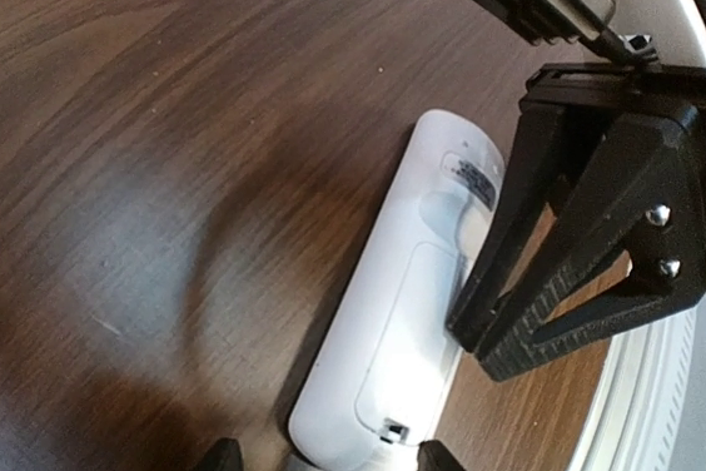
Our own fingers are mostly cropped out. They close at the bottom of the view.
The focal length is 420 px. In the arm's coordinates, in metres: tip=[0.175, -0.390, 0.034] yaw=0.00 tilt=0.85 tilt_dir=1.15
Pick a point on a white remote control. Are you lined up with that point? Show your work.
White remote control: pixel (371, 401)
Spot straight below the gripper: (306, 451)
Error right in the picture ≈ 0.016 m
Error up in the picture ≈ 0.014 m
Picture right, in the arm's axes = (cos(yaw), sin(yaw)) = (cos(0.00), sin(0.00)) = (1.000, 0.000)
Picture up, in the arm's axes = (-sin(yaw), cos(yaw)) = (0.000, 1.000)
Move = error right × picture right + error up × picture up = 0.016 × (1.000, 0.000) + 0.014 × (0.000, 1.000) = (0.016, 0.014) m
Target = tip + move = (0.175, -0.390) + (0.016, 0.014) = (0.191, -0.376) m
Distance to move = √(0.016² + 0.014²) = 0.021 m
Lined up (within 0.02 m)? 0.021 ≥ 0.02, so no
